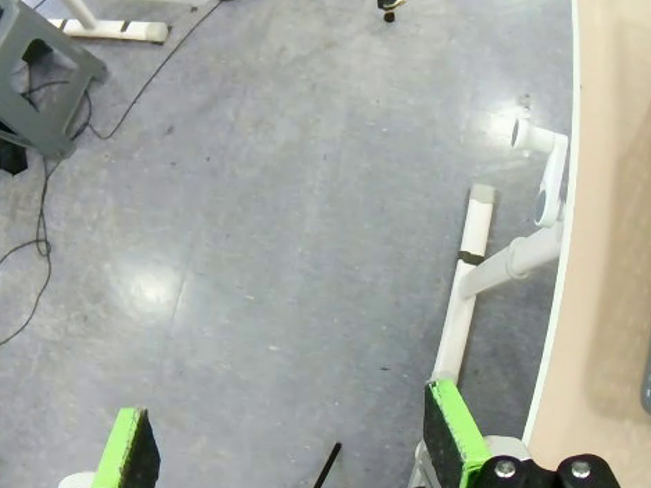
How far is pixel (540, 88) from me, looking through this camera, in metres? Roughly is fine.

Its depth is about 1.26 m.

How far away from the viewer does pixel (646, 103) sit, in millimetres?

I'd estimate 330 mm.

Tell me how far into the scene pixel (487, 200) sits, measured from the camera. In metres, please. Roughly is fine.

1.18 m.

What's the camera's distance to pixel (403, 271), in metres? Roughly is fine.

1.19 m.

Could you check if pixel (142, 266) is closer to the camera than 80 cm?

No

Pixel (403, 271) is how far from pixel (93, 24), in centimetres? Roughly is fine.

I'd say 117 cm.

